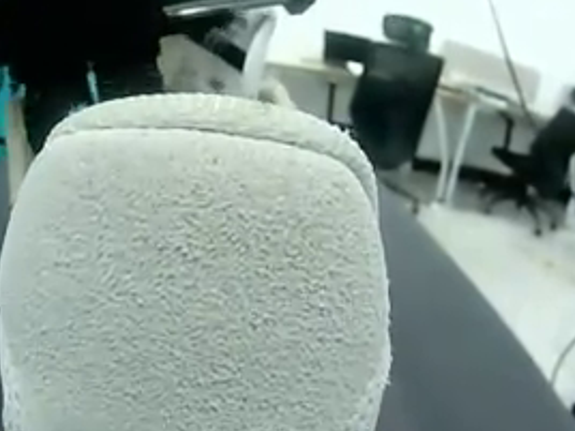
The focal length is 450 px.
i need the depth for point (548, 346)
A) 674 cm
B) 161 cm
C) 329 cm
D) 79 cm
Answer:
B) 161 cm
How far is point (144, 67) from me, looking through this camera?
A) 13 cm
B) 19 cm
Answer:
A) 13 cm
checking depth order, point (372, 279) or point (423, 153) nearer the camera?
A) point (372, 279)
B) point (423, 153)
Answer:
A) point (372, 279)
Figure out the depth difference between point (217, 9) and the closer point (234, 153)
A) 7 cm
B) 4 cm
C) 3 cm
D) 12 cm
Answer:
A) 7 cm
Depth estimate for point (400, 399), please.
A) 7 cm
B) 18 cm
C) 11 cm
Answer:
B) 18 cm
